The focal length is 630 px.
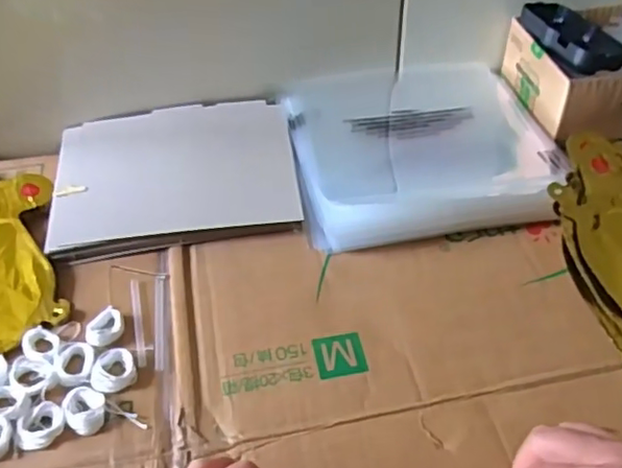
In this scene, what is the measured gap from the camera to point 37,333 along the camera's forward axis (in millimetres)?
450

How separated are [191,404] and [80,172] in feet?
0.840

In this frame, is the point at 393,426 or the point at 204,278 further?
the point at 204,278

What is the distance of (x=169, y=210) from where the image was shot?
0.540 metres

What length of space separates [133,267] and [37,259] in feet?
0.246

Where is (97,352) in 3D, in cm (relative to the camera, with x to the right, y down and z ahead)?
(-14.8, 8.2, 43.9)

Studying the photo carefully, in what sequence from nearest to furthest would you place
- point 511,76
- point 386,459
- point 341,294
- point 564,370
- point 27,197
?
point 386,459 < point 564,370 < point 341,294 < point 27,197 < point 511,76

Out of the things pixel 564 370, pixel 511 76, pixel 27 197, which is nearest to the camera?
pixel 564 370

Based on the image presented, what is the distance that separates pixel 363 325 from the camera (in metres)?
0.453

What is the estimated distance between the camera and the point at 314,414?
40.7 centimetres

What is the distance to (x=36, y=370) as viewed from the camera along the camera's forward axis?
16.86 inches

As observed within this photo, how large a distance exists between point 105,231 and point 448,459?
0.319 meters

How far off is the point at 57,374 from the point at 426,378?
0.810 ft

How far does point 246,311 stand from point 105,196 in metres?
0.174

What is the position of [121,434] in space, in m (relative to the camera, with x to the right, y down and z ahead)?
(-0.120, 0.127, 0.401)

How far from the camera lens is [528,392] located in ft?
1.358

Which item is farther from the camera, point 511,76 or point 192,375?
point 511,76

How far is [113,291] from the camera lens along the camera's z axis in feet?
1.590

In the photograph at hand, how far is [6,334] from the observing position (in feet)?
1.479

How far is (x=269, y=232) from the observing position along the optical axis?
20.65 inches

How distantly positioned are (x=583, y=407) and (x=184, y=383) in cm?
26.0

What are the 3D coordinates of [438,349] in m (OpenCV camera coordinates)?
(0.088, 0.079, 0.436)

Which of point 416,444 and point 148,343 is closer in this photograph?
point 416,444
